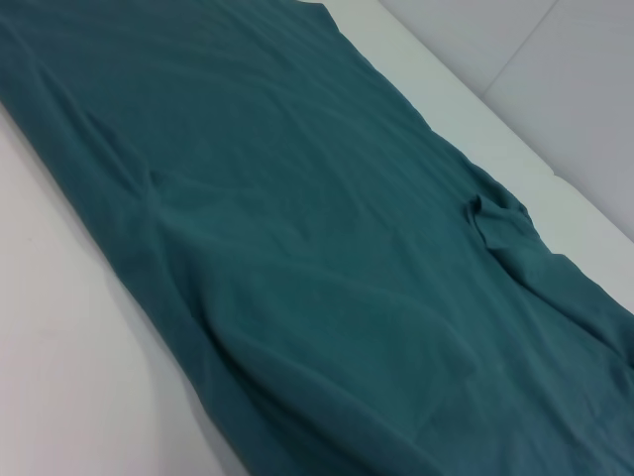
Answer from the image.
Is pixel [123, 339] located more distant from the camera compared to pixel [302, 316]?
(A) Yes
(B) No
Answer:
(B) No
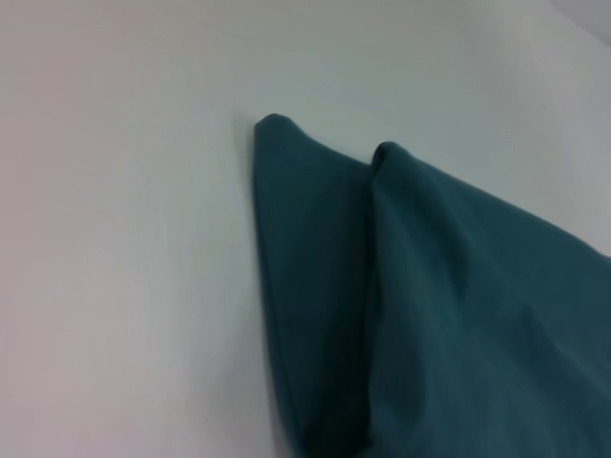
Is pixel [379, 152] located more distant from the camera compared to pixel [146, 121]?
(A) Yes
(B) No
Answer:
(A) Yes
